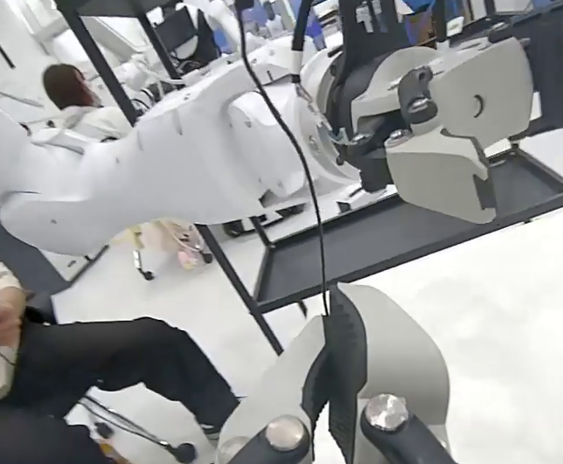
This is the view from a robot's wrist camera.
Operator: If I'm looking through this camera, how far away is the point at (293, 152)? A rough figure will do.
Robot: 30 cm
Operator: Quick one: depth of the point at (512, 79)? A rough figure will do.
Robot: 17 cm
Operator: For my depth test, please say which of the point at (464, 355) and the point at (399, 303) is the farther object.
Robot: the point at (399, 303)
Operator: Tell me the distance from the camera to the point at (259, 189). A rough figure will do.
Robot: 34 cm
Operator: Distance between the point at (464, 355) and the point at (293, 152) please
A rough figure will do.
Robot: 22 cm
